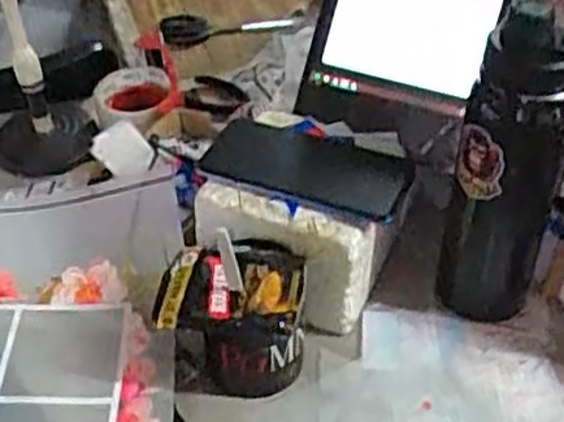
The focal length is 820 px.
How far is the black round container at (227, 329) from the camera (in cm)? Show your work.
Edges: (247, 239), (246, 398)
Real span ≈ 12.3 cm
Span in pixels = √((247 − 246)² + (398 − 239)²) = 159 px
Depth = focal length × real span ÷ span in pixels = 820 × 12.3 ÷ 159 = 63.4 cm
